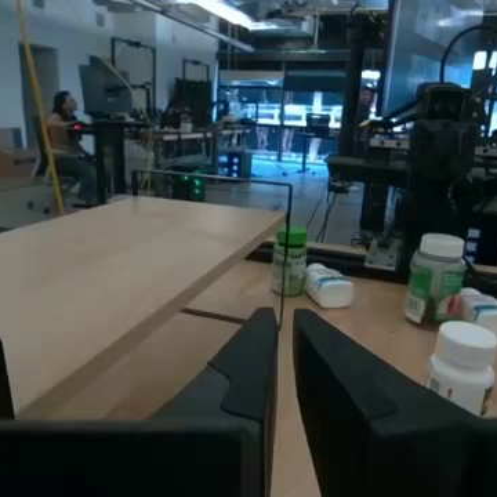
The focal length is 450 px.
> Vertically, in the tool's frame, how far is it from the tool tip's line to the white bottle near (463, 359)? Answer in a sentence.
In the wrist camera image, the vertical offset of the white bottle near (463, 359) from the gripper's pointing line is 0.139 metres down.
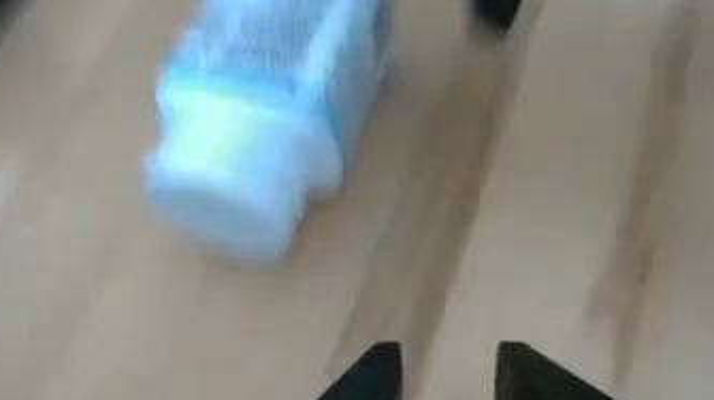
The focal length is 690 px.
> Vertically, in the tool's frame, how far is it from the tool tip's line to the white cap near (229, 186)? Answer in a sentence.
In the wrist camera image, the vertical offset of the white cap near (229, 186) from the gripper's pointing line is 0.012 metres up.
